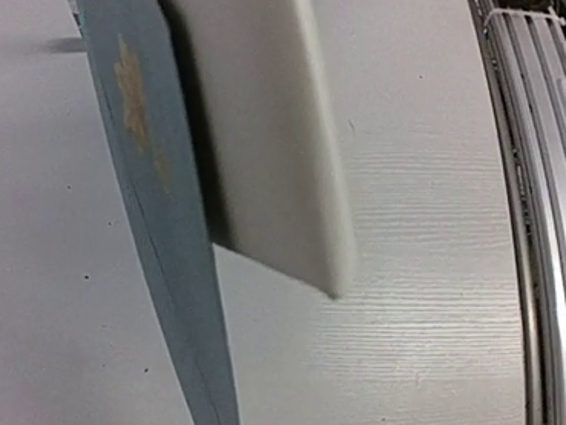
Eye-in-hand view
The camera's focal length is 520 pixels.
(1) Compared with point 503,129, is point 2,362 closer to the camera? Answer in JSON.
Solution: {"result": true}
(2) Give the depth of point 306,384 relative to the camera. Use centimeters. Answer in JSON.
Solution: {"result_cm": 39.2}
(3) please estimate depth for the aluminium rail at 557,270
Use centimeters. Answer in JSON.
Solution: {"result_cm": 42.6}
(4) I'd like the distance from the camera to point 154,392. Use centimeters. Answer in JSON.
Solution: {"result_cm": 38.1}
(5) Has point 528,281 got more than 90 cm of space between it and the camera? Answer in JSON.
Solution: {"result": false}
